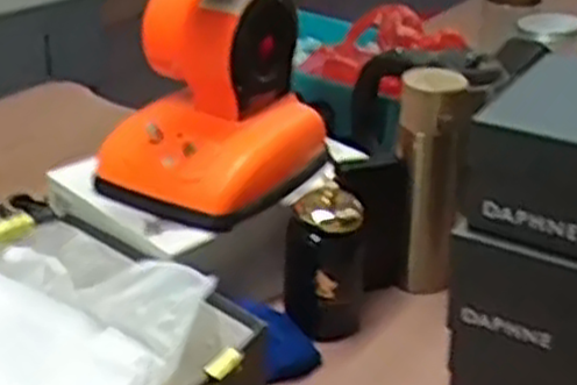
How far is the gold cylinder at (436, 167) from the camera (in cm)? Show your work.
Edges: (437, 67), (419, 294)
Physical span ≈ 23.5 cm
Apparent span = √((437 - 419)² + (294 - 67)²) = 228 px
Focal length ≈ 910 px
Depth = focal length × physical span / apparent span = 910 × 23.5 / 228 = 93.8 cm
